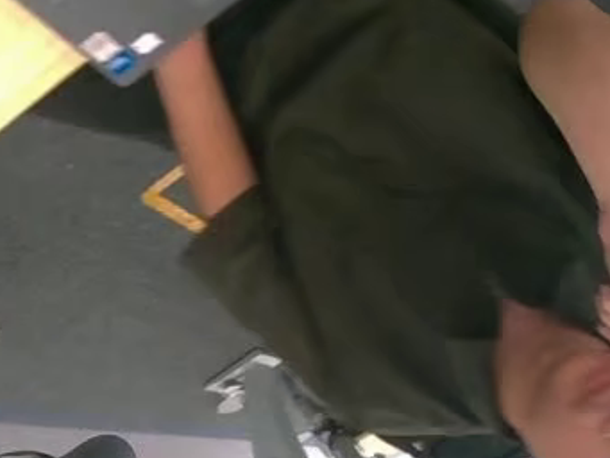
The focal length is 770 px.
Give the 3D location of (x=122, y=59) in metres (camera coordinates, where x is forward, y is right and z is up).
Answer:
(0.547, -0.130, 0.118)

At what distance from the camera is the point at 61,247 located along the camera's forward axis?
2093mm

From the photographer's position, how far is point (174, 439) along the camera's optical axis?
3.78m

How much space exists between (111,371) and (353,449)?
4.133 feet

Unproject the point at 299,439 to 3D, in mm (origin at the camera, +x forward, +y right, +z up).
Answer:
(3433, -28, -953)

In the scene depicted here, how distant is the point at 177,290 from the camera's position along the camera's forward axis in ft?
8.59

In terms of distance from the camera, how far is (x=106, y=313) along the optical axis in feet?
8.18

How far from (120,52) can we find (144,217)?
5.498 feet

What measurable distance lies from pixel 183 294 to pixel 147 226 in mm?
479

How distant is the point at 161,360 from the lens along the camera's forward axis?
2981mm

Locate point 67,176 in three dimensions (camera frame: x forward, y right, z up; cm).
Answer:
(188.6, -59.2, 13.0)

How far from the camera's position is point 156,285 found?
2515 millimetres

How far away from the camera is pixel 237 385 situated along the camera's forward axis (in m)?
3.56

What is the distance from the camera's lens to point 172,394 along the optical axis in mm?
3324

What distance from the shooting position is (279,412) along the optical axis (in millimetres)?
3441

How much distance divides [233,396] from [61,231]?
1.83 meters
